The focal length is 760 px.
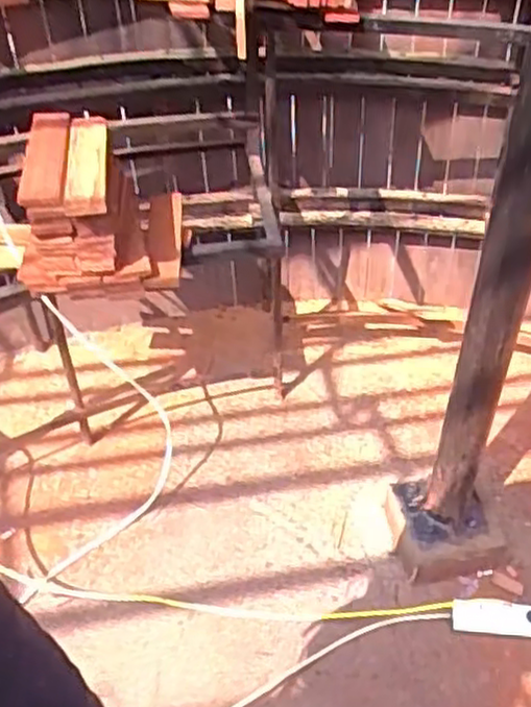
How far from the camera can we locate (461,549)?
1.448 metres

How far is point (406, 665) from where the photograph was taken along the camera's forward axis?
1351mm

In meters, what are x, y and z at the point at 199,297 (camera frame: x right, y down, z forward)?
(-0.173, -0.146, 2.140)

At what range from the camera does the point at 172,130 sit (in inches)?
72.20

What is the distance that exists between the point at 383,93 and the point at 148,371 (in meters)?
0.925

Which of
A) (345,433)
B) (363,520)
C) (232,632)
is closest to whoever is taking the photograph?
(232,632)

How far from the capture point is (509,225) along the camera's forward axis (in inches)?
41.85

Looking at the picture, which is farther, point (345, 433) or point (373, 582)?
point (345, 433)

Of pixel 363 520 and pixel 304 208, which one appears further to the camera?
pixel 304 208

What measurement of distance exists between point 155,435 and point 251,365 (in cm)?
27.3

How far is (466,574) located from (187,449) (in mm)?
693

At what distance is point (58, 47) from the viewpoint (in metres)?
1.860

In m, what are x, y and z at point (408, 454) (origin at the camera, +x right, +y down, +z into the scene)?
(0.336, 0.238, 1.748)

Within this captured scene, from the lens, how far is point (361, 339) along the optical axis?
2.007 meters

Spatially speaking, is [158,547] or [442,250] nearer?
[158,547]

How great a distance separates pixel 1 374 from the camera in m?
1.988

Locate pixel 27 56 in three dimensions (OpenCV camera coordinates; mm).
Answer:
(-513, -644, 1820)

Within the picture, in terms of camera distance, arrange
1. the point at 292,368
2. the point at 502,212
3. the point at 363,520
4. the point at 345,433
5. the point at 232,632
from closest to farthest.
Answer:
the point at 502,212, the point at 232,632, the point at 363,520, the point at 345,433, the point at 292,368

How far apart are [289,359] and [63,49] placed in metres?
0.885

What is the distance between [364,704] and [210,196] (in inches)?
50.64

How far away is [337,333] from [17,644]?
154.8cm

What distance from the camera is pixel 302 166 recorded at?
6.796 feet

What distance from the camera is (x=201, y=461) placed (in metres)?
1.753
